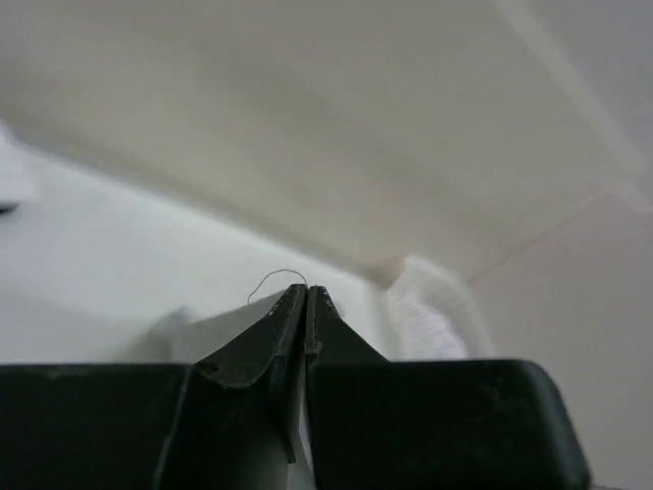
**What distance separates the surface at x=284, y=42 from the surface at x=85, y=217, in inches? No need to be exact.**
about 15in

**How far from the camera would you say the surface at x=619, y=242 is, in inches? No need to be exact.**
about 31in

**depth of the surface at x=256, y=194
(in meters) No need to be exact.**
about 0.73m

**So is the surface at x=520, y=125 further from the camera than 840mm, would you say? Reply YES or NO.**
NO

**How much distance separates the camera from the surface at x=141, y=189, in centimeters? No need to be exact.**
about 66cm

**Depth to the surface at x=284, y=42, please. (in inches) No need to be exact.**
about 21in

